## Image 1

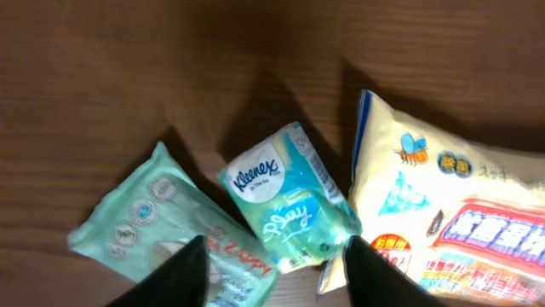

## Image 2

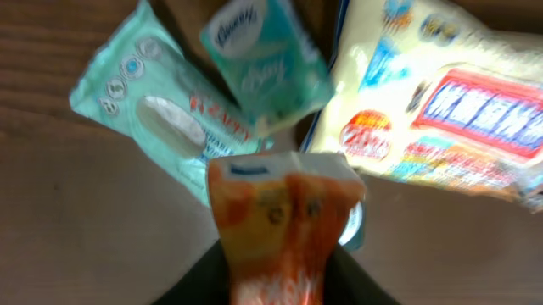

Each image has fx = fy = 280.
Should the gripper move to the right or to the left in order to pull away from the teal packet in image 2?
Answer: Right.
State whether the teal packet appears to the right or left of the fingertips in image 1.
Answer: Left.
